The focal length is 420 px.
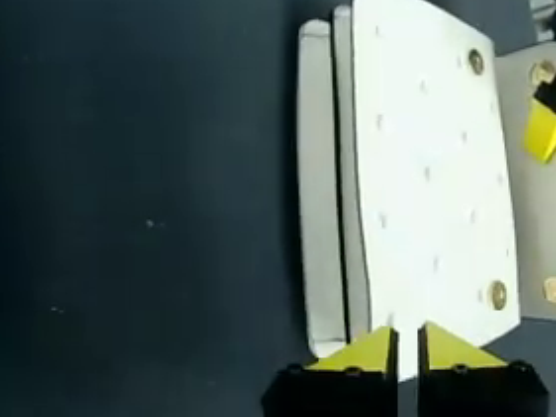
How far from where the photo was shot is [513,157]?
246 millimetres

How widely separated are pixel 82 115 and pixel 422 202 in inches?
6.51

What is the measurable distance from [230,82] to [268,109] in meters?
0.026

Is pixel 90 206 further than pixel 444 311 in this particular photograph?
No

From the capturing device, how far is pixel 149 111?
186 mm

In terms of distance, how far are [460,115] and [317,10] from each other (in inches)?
4.41

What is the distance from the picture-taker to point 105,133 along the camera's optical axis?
174 millimetres

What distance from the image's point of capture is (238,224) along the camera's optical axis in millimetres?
207

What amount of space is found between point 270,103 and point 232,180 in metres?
0.048

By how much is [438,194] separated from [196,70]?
0.138 metres

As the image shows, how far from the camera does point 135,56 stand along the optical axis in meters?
0.182

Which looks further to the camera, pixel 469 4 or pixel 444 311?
pixel 469 4

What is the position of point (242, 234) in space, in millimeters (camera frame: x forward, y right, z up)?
(208, -18, -13)

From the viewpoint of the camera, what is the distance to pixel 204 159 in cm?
20.0

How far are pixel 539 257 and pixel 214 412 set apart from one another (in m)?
0.215

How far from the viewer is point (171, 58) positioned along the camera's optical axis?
19.2cm

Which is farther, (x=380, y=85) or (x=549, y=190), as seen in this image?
(x=549, y=190)

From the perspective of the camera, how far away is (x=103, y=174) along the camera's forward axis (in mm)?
172

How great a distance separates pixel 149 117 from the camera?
186 mm

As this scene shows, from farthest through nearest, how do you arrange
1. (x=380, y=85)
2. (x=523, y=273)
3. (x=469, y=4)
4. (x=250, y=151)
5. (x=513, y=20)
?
1. (x=513, y=20)
2. (x=469, y=4)
3. (x=523, y=273)
4. (x=250, y=151)
5. (x=380, y=85)

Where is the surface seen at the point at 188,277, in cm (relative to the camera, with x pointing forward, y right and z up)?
(19.1, -4.2, -3.2)

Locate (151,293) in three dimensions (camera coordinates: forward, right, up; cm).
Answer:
(18.0, -5.8, -3.8)

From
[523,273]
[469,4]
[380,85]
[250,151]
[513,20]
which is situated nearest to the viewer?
[380,85]
